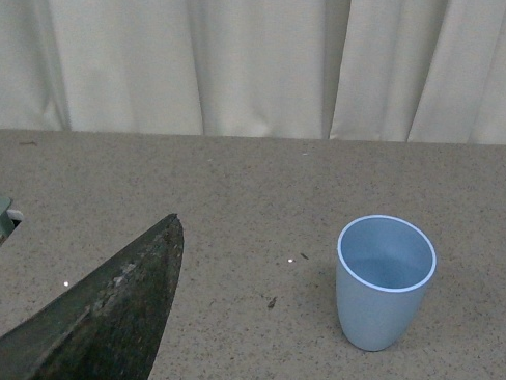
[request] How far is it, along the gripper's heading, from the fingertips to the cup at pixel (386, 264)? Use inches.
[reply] 7.9
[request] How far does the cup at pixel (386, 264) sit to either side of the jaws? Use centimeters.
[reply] 5.8 to the right
